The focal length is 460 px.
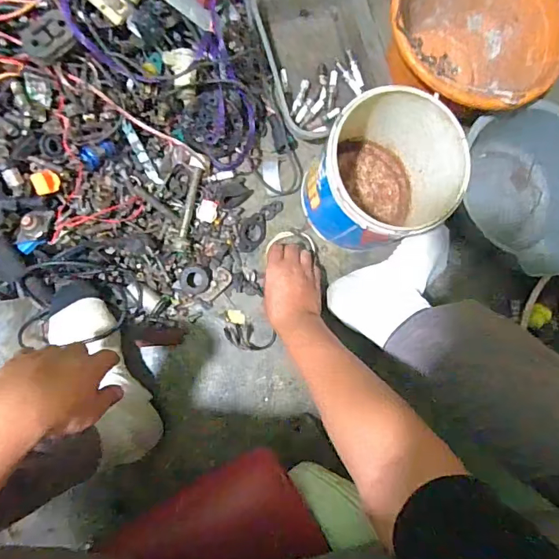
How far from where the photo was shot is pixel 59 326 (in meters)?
0.649

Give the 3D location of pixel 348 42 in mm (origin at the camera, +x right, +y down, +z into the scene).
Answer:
(109, -379, 751)

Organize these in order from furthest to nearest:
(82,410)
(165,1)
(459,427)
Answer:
(165,1) → (459,427) → (82,410)

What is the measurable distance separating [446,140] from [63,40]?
0.508 meters

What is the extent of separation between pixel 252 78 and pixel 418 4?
0.287 meters

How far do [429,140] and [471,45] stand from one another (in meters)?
0.235

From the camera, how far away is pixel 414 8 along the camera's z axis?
0.741 meters

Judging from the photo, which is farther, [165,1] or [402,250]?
[402,250]

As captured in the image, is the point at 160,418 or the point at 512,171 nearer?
the point at 160,418

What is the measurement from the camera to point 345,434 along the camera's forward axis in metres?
0.440

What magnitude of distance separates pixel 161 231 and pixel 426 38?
1.763ft

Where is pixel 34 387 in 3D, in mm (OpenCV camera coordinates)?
(-182, 80, 335)

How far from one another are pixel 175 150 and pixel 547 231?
0.614 metres

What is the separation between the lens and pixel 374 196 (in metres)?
0.752

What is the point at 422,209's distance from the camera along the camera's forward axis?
0.697 m

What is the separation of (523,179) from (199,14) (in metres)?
0.572

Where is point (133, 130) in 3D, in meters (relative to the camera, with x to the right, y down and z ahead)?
(-0.214, -0.217, 0.675)

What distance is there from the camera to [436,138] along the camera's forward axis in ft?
2.060

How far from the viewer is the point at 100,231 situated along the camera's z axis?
659 millimetres

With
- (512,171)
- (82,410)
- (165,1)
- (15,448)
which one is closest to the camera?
(15,448)

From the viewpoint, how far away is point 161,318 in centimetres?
69.0

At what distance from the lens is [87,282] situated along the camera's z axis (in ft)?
2.178

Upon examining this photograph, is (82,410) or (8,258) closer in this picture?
(82,410)
